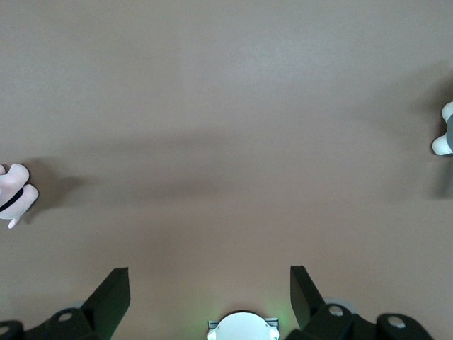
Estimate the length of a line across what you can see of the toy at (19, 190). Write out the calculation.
Actual size ≈ 12.2 cm
Endpoints: (19, 164), (19, 218)
Apparent size = 218 − 164 = 54 px
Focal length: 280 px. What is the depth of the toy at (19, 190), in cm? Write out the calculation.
Depth = focal length × actual size / apparent size = 280 × 12.2 / 54 = 63.3 cm
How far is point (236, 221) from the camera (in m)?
0.64
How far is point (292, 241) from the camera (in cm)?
65.5
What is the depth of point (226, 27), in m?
0.53
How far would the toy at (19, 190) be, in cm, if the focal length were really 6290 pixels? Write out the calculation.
Depth = focal length × actual size / apparent size = 6290 × 12.2 / 54 = 1421.1 cm
